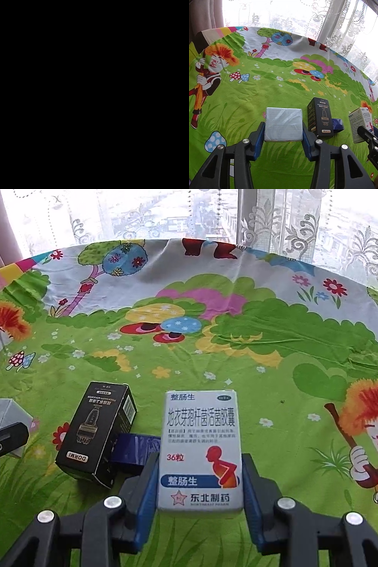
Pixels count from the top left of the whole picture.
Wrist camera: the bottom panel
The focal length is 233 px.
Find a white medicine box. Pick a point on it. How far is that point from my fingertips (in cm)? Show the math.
Where the fingertips would meet: at (203, 460), depth ≈ 12.9 cm
White medicine box: at (201, 450), depth ≈ 11.1 cm
Forward = object depth − fingertip depth = 11.1 − 12.9 = -1.8 cm
Right of the fingertips ≈ -0.1 cm
Down from the fingertips ≈ -1.0 cm
Distance = √(forward² + right² + down²) = √((-1.8)² + (-0.1)² + (-1.0)²) = 2.1 cm
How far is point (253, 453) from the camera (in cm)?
19.4
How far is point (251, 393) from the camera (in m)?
0.23
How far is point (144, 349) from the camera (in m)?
0.28
